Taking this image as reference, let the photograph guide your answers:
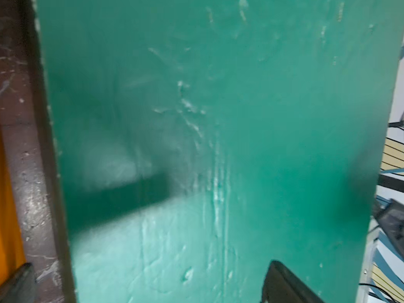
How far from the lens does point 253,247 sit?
163 millimetres

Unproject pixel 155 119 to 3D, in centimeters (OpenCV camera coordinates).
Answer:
(-1.9, -1.2, 10.1)

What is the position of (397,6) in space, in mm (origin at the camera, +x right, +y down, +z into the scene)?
(127, -92, 195)

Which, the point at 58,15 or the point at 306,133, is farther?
the point at 306,133

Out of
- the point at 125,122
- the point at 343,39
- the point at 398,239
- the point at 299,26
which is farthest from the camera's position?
the point at 398,239

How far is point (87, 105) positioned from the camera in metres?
0.082

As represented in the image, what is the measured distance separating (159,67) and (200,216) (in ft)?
0.229

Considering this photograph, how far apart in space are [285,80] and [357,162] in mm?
107

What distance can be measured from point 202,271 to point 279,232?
58 mm

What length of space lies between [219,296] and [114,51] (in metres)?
0.134

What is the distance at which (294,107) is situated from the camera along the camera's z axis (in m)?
0.153

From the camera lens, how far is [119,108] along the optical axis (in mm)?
90

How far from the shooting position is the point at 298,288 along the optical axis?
0.089m

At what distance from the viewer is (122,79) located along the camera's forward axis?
0.287 feet

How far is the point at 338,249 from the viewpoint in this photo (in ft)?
0.766

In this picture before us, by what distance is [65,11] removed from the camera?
6.9cm

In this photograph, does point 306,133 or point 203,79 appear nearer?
point 203,79
